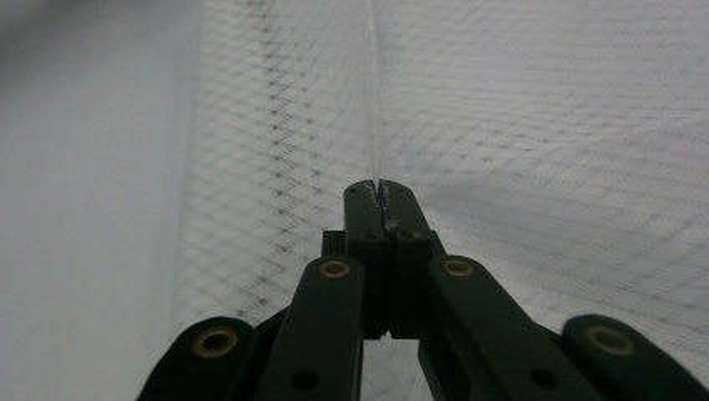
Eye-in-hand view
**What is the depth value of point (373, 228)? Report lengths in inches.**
Close to 3.2 in.

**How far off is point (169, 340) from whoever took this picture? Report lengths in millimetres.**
Close to 150 mm.

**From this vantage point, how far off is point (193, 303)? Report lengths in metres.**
Its depth is about 0.152 m.

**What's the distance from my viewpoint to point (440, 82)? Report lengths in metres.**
0.150 m from the camera.

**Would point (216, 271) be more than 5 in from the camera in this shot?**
Yes

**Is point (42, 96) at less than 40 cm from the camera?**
Yes

